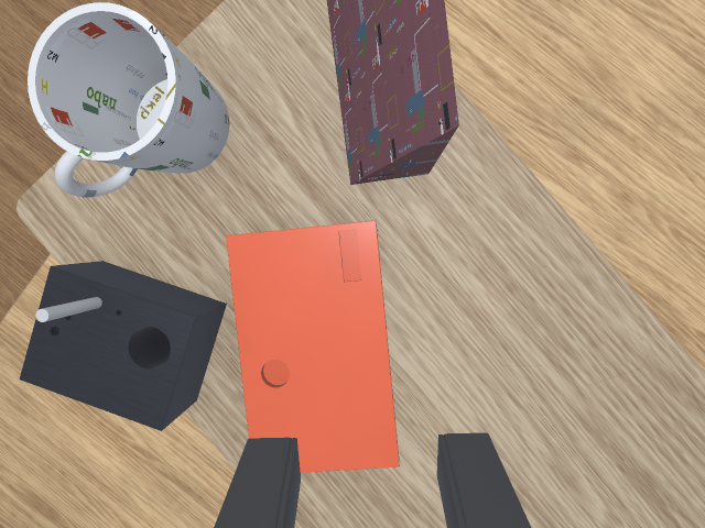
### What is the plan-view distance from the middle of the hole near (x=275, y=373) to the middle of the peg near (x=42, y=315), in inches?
5.1

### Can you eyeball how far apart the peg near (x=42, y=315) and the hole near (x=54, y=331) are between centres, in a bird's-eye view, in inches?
1.5

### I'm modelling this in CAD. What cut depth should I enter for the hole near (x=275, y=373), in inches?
0.3

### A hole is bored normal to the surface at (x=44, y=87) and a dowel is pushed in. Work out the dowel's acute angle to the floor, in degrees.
0

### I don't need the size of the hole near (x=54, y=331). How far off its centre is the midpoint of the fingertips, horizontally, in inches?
9.3

